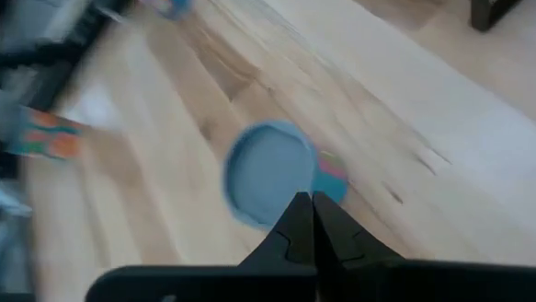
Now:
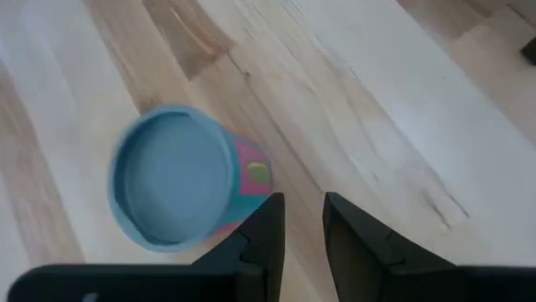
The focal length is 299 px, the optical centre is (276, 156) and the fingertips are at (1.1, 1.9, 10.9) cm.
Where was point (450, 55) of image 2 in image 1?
[418, 42]
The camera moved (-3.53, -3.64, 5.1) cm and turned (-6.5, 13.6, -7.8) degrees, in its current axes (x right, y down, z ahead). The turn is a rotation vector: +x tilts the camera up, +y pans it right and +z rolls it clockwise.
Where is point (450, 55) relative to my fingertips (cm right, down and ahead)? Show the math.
Same point in image 1: (418, 42)
Lens distortion: small
Corrected for the turn = (418, 42) rotated by (6.5, -13.6, 7.8) degrees = (358, 28)
Shift in x = 358 - 450 = -92 px
Pixels from centre = 358 - 276 = 82 px
Depth = (focal length * move right - pixels from centre * move ahead) / shift = (299 * (-3.53) - 82 * 5.1) / (-92) = (-1055.47 - 418.2) / (-92) = -1473.67 / (-92) = 16.0 cm
Right of the camera = (x - centre x) * depth / focal length = (450 - 276) * 16.0 / 299 = 9.3 cm
Down from the camera = (y - centre y) * depth / focal length = (55 - 156) * 16.0 / 299 = -5.4 cm
From the fingertips = (right, down, depth) - fingertips = (9.3, -5.4, 16.0) - (1.1, 1.9, 10.9) = (8.2, -7.3, 5.1) cm
Would closing now pinch that exact spot? no
